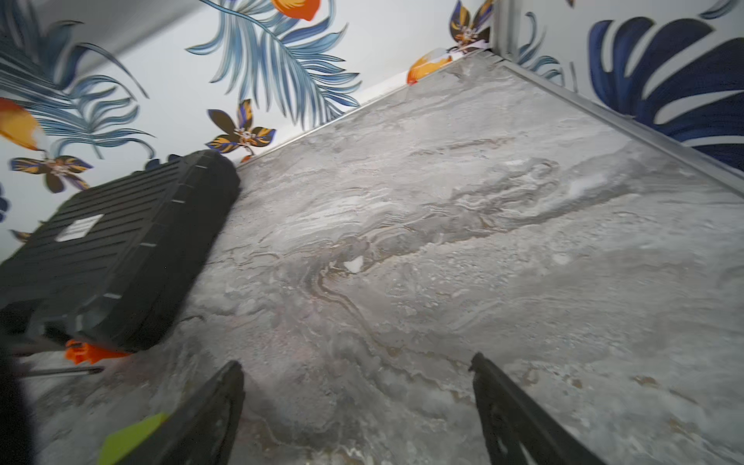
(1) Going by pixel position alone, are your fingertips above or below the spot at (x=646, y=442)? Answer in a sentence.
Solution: In the camera image, the fingertips are above the spot at (x=646, y=442).
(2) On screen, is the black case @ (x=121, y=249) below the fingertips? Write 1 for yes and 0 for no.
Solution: 0.
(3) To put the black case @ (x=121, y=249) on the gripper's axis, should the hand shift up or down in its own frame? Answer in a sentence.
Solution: In the end effector's frame, the vertical direction toward the black case @ (x=121, y=249) is down.
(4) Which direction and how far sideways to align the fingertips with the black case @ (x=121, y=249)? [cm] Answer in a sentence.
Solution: The horizontal offset in the image from the tool tip to the black case @ (x=121, y=249) is 28.1 cm left.
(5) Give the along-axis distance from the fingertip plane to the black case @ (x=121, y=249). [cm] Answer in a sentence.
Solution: Along the gripper's pointing direction, the black case @ (x=121, y=249) lies ahead of the fingertips by 19.6 cm.
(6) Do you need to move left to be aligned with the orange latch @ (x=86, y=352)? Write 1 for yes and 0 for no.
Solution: 1
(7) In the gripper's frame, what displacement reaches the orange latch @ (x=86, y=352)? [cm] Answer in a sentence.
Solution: The hand-frame displacement from the fingertips to the orange latch @ (x=86, y=352) is 28.7 cm left, 14.2 cm down and 12.3 cm forward.
